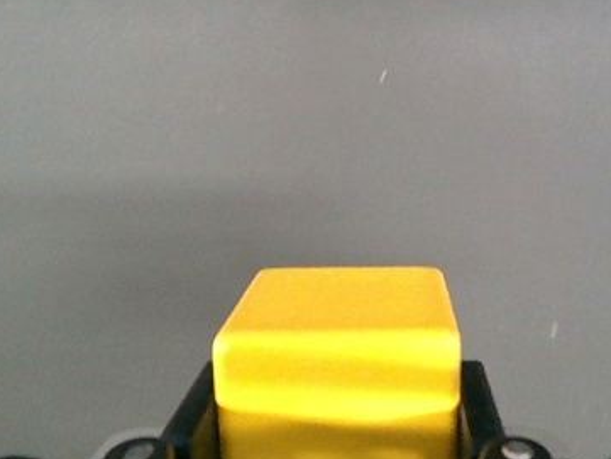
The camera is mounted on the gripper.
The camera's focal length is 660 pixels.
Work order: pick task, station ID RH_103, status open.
**Question:** Depth estimate for the spot at [423, 61], please.
**Answer:** 17.9 inches

**Question:** For this photo, is the block at pixel [337, 414] or the spot at [591, 454] closer to the camera?
**Answer:** the block at pixel [337, 414]

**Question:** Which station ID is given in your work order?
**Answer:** The station ID is RH_103.

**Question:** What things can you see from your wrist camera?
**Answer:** A block, gripper fingers and a plain surface.

**Question:** Estimate how far from the lens the spot at [27, 292] is.
**Answer:** 21.5 inches

**Question:** How far is the spot at [440, 70] from me, looking through this camera?
**Answer:** 17.9 inches

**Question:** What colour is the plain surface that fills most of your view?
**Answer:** The surface is grey.

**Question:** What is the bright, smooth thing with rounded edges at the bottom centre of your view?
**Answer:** It looks like a block.

